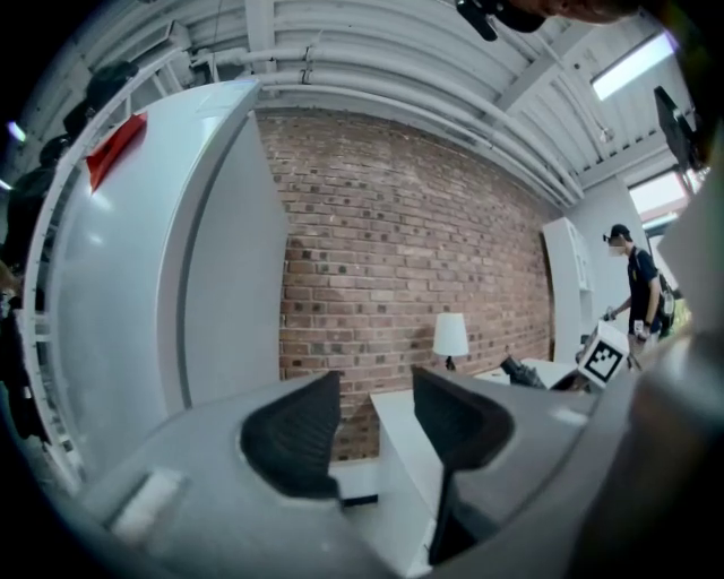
### Determine whether the surface at (488, 178) is positioned farther from the camera than the surface at (403, 390).
(A) Yes
(B) No
(A) Yes

### does the surface at (334, 138) exceed 20 inches in distance from the camera
(A) Yes
(B) No
(A) Yes

### depth from camera for the surface at (509, 241)
(A) 42 inches
(B) 20 inches
(A) 42 inches

### What is the distance between the camera and the surface at (235, 269)?
(A) 10 inches
(B) 5 inches
(C) 22 inches
(A) 10 inches

